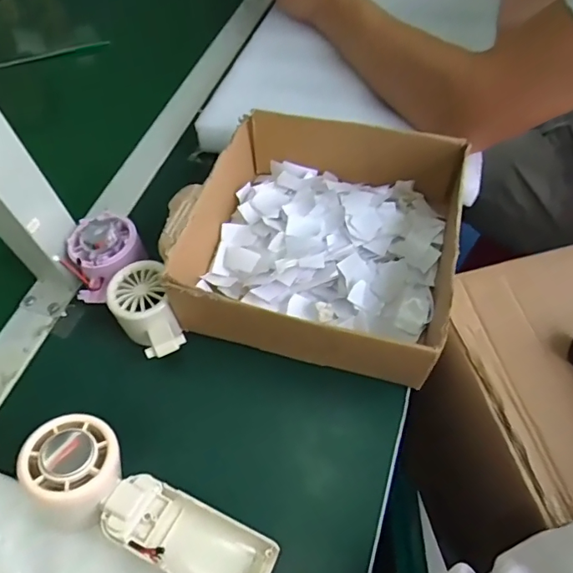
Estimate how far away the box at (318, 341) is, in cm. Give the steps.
Endpoints: (165, 263), (448, 333)
True size ≈ 24.9 cm
Size in the image = √((448 − 165)² + (333 − 263)²) = 292 px
Focal length ≈ 470 px
Distance = focal length × true size ÷ size in the image = 470 × 24.9 ÷ 292 = 40.1 cm
